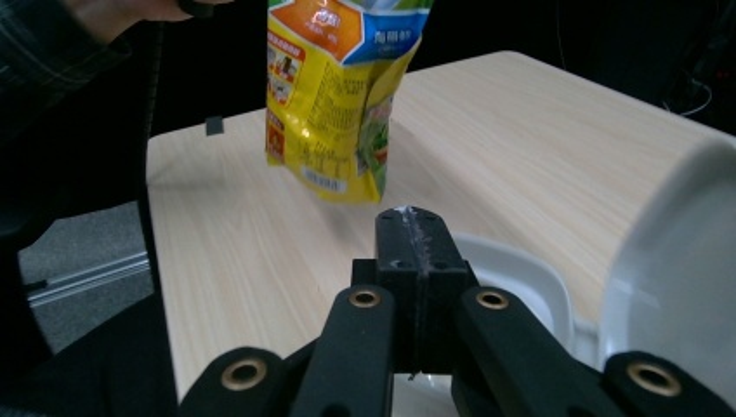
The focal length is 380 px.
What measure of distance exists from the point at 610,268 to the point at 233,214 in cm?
31.7

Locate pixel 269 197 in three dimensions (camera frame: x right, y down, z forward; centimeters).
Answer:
(-9.5, -1.1, 36.8)

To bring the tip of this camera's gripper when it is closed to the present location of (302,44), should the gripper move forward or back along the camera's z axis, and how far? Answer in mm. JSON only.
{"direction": "forward", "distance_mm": 132}

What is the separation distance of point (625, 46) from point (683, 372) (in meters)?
1.464

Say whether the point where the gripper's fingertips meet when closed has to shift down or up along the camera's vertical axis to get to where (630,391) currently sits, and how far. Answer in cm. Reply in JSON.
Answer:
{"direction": "down", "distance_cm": 1.8}

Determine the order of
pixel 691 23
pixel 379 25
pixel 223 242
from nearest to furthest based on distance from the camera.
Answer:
1. pixel 379 25
2. pixel 223 242
3. pixel 691 23

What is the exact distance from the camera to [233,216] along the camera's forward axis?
347mm

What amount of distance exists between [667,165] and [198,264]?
0.464 meters

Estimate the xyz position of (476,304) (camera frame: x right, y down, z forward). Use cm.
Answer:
(2.0, 1.8, 7.0)

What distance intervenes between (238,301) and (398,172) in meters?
0.199

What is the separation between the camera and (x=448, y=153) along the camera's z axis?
0.416m

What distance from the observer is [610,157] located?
40.2 centimetres

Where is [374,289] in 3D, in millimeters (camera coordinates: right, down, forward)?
(1, 16, 75)

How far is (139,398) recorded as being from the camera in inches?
11.40

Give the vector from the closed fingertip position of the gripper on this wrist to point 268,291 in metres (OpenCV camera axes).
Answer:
(-0.083, 0.056, 0.170)

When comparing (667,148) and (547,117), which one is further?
(547,117)

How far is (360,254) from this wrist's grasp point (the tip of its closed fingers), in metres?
0.197

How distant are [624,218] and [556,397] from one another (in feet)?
1.138

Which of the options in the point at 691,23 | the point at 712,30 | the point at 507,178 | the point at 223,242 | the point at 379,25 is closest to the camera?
the point at 379,25

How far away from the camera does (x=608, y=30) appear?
3.915 ft

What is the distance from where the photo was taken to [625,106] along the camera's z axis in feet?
1.604

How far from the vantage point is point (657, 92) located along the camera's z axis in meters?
1.185

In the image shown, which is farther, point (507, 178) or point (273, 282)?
point (507, 178)

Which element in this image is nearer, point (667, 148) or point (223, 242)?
point (223, 242)

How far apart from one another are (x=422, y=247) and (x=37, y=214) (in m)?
0.343

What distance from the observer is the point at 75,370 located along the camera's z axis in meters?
0.303

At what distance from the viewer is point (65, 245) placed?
127.6 cm
